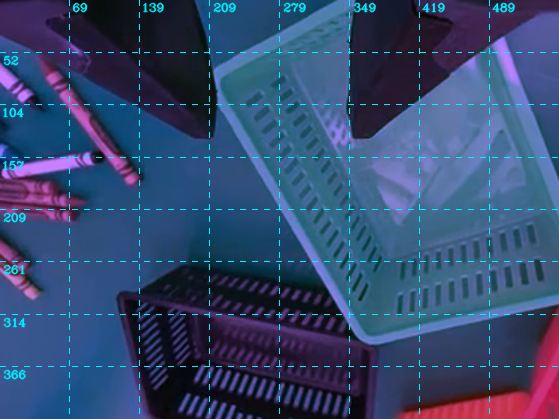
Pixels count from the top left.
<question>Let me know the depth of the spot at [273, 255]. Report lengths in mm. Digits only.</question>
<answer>325</answer>
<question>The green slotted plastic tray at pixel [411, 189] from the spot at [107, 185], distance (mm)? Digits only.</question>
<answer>198</answer>
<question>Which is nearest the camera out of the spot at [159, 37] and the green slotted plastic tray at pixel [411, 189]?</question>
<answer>spot at [159, 37]</answer>
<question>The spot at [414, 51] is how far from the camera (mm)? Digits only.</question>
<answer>67</answer>
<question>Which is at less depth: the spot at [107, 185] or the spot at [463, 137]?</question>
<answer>spot at [463, 137]</answer>
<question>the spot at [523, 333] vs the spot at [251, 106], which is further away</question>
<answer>spot at [523, 333]</answer>
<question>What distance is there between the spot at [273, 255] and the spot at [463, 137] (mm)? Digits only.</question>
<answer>140</answer>
